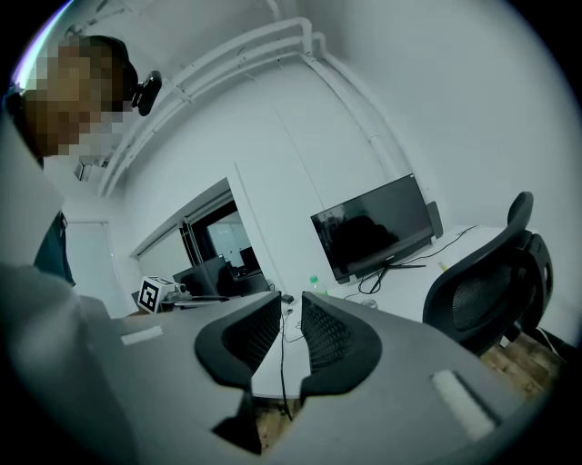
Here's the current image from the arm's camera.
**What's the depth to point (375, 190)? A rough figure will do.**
Estimated at 24 inches.

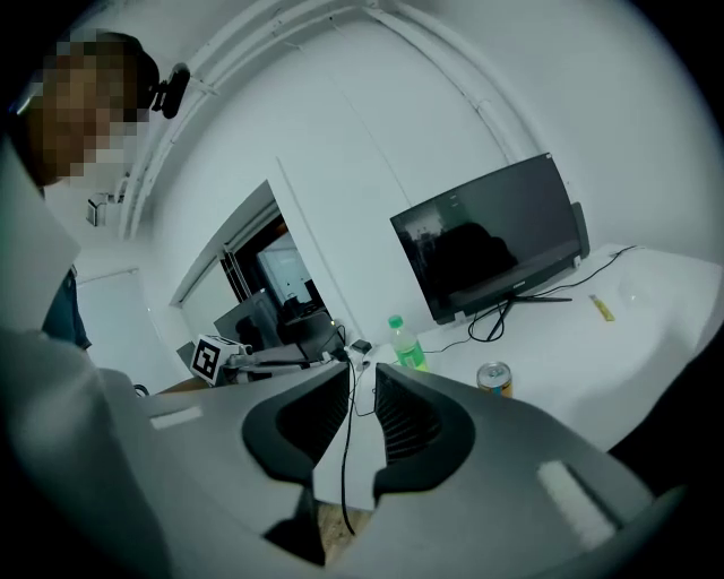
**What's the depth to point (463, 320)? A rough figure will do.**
Estimated at 24 inches.

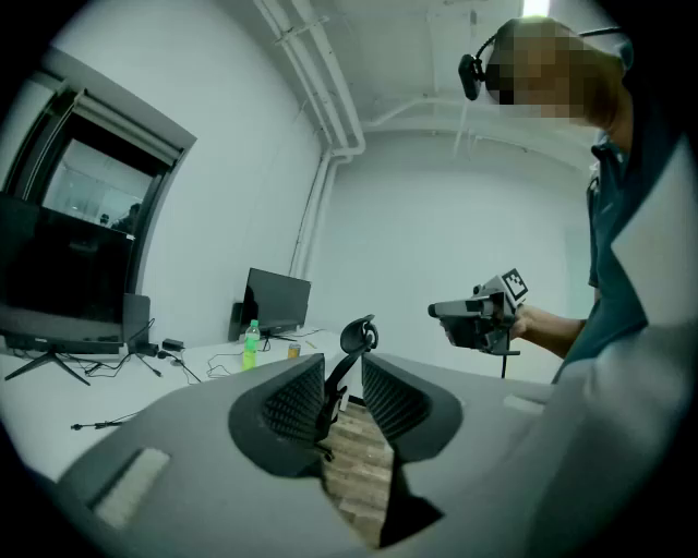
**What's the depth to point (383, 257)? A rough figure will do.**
Estimated at 63 inches.

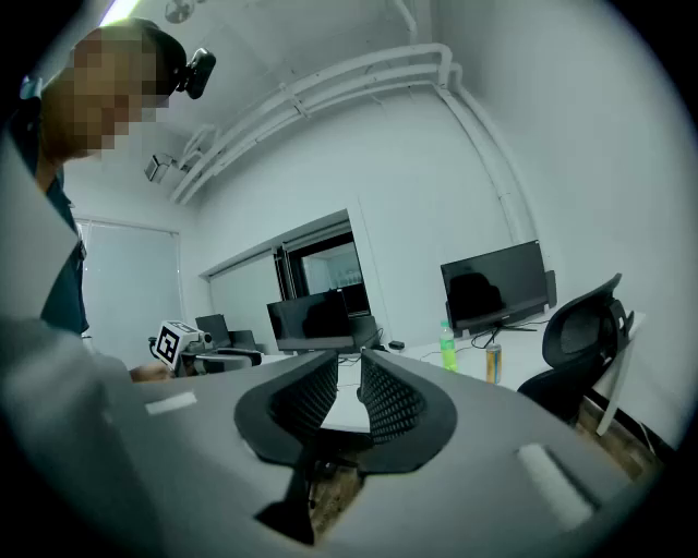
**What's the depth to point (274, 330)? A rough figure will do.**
Estimated at 44 inches.

